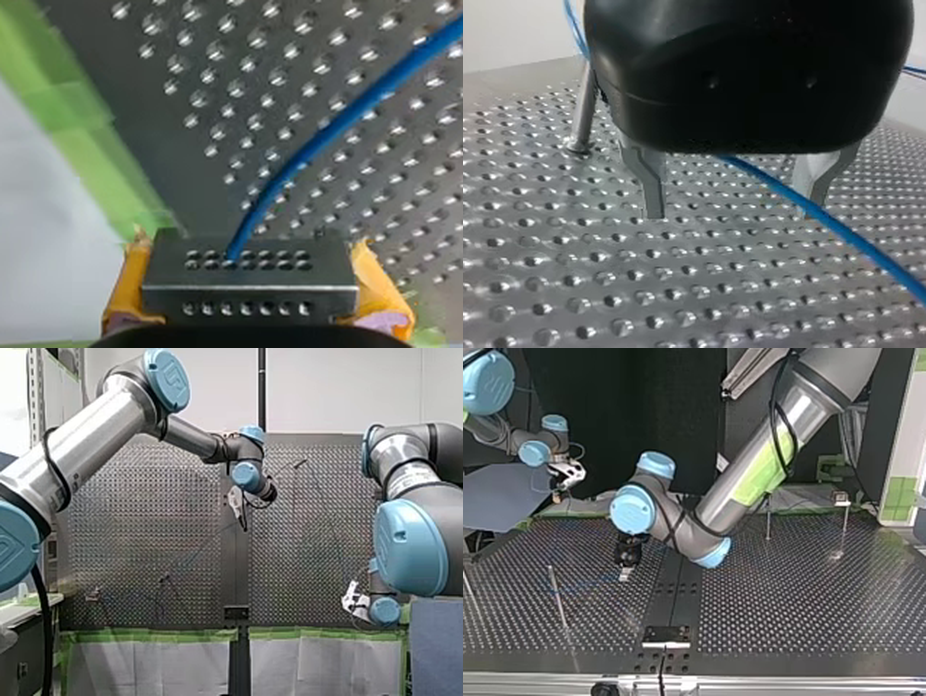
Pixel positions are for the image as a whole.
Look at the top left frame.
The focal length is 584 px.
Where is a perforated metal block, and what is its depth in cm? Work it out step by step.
Location: (252, 277)
Edges: (145, 275), (357, 280)
Span in the image = √((357 - 145)² + (280 - 275)²) = 212 px
Real span ≈ 4.0 cm
Depth = focal length · real span / span in the image = 584 · 4.0 / 212 = 11.0 cm
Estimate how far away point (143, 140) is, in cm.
29.3
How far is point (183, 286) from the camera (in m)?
0.107
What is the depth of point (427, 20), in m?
0.219
